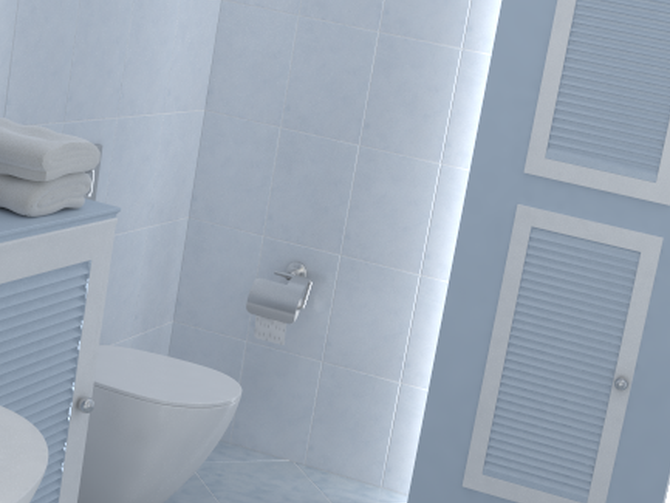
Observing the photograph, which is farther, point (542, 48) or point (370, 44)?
point (370, 44)

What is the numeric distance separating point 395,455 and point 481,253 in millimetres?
757

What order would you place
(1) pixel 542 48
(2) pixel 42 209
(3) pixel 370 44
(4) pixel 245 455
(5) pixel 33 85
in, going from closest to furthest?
(2) pixel 42 209 < (5) pixel 33 85 < (1) pixel 542 48 < (3) pixel 370 44 < (4) pixel 245 455

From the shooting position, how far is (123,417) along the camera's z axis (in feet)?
11.5

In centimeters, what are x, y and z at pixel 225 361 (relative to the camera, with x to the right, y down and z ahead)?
(-33, 34, 428)

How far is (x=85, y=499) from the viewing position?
11.9ft

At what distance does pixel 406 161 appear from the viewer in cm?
397

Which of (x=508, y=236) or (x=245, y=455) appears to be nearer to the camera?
(x=508, y=236)

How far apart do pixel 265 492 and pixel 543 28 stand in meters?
1.53

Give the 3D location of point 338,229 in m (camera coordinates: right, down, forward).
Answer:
(0.01, -0.06, 4.08)

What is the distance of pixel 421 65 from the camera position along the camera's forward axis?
3911mm

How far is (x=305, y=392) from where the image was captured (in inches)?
165

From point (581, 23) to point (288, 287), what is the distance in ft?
3.79

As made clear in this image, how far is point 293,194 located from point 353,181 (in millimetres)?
196

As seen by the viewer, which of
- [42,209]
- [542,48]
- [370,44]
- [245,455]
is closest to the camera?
[42,209]

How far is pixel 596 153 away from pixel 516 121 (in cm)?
23

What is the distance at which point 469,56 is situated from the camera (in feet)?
12.7

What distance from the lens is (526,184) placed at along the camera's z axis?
3642 millimetres

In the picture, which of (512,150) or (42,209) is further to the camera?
(512,150)

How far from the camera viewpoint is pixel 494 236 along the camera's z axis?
3696mm

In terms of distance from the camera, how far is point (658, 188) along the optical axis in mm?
3502

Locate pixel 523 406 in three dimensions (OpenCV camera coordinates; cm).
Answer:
(52, 42, 373)

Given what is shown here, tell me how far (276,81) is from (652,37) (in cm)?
117
